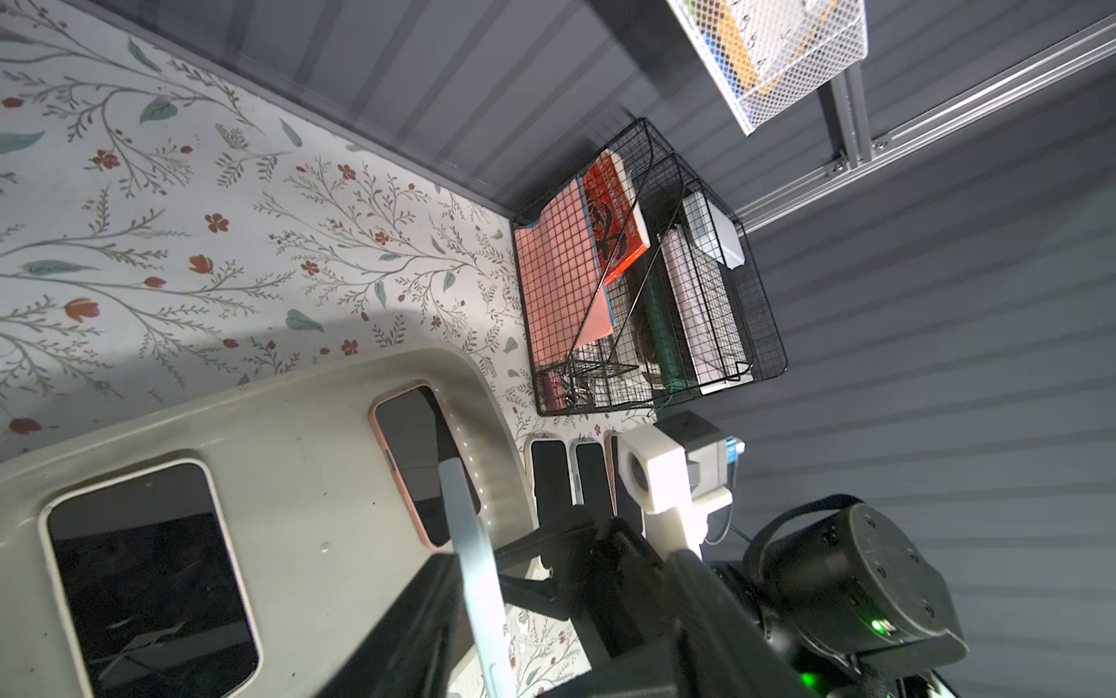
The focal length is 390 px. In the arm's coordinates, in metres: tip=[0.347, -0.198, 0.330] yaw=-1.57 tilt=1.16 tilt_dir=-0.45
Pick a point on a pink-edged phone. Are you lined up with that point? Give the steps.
Pink-edged phone: at (416, 465)
Where the gripper would land if lowered straight down: (257, 577)
Error right in the picture ≈ 0.105 m
Error up in the picture ≈ 0.093 m
Picture right, in the arm's axes = (cos(yaw), sin(yaw)) = (cos(-1.57), sin(-1.57)) = (0.001, -1.000)
Picture up, in the arm's axes = (-sin(yaw), cos(yaw)) = (1.000, 0.001)
Move = error right * picture right + error up * picture up = 0.105 * (0.001, -1.000) + 0.093 * (1.000, 0.001) = (0.093, -0.105) m
New position = tip + move = (0.347, -0.198) + (0.093, -0.105) = (0.440, -0.303) m
Distance to move = sqrt(0.093^2 + (-0.105)^2) = 0.140 m
Lined up (within 0.02 m)? 0.140 >= 0.02, so no
